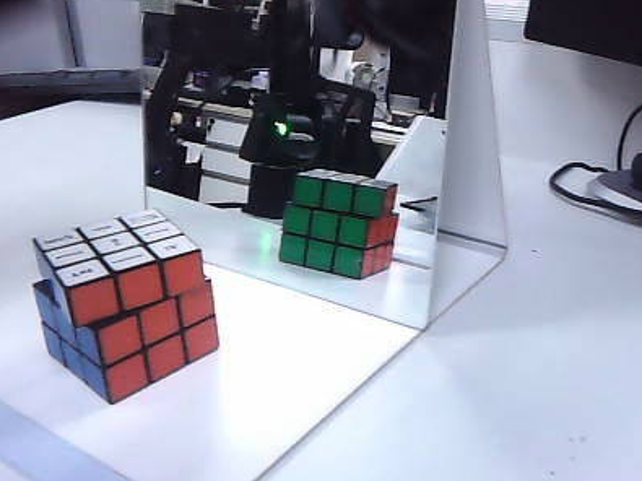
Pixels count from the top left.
Okay, the cube near (125, 303) versus the spot at (486, 156): which one's closer to the camera? Use a full sentence.
=> Looking at the cube near (125, 303) and the spot at (486, 156), what sits nearer the lens is the cube near (125, 303).
Between the spot at (356, 164) and the spot at (317, 155), what's the distance? Use a full sentence.
=> The actual distance between the spot at (356, 164) and the spot at (317, 155) is close to 2.3 centimetres.
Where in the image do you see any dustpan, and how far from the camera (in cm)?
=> This photo doesn't show any dustpan.
